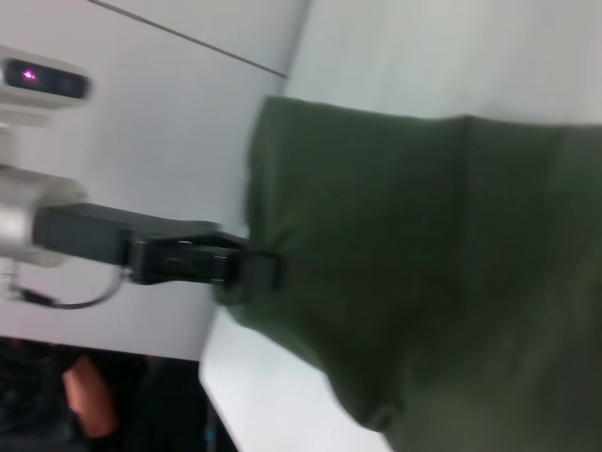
Is the point at <259, 352> more in the foreground than the point at <503, 217>? Answer: No
Distance, the point at <261, 376> to the point at <245, 122>? Answer: About 0.341 m
in the picture how much farther away the point at <245, 122> is than the point at <261, 376> Answer: About 0.176 m
Report the depth value at the point at <39, 271>. Answer: About 0.743 m
Which one is less deep in the scene, the point at <493, 372> or the point at <71, 59>? Answer: The point at <493, 372>
